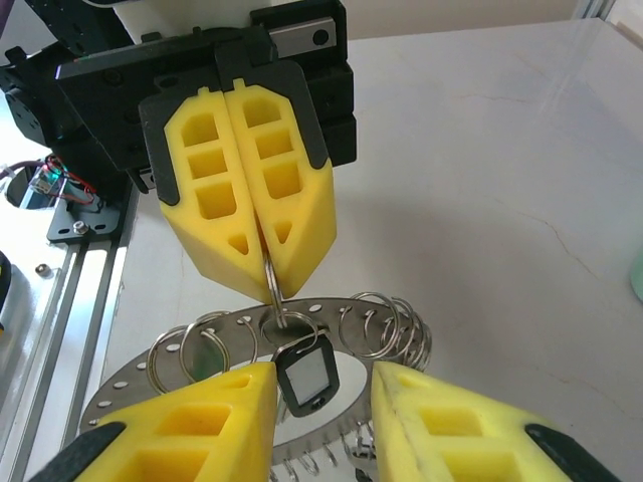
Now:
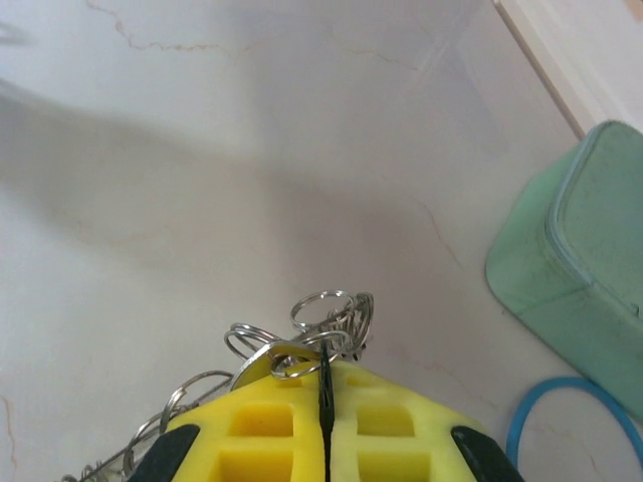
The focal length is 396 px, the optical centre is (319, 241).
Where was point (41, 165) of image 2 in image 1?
hidden
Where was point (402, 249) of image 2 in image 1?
[523, 263]
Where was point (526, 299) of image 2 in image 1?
out of view
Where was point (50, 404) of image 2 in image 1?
hidden
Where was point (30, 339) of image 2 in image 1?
hidden
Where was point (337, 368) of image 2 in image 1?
on the gripper
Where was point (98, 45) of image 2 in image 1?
hidden
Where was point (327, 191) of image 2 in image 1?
[438, 216]
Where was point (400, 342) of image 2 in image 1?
[528, 353]
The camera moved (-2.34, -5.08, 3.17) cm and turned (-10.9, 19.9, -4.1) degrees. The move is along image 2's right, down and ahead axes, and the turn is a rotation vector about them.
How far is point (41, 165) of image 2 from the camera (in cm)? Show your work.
In image 1: hidden, so can't triangulate
Depth ≈ 29.6 cm
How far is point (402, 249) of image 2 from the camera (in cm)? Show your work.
In image 1: (523, 263)
Lens distortion: small
Corrected for the turn = (523, 263) rotated by (10.9, -19.9, 4.1) degrees = (371, 197)
Shift in y = 197 - 249 = -52 px
Pixels from centre = 197 - 241 = -44 px
Depth = (focal length × move down - pixels from centre × move ahead) / shift = (396 × (-5.08) - (-44) × 3.17) / (-52) = (-2011.68 - (-139.48)) / (-52) = -1872.2 / (-52) = 36.0 cm
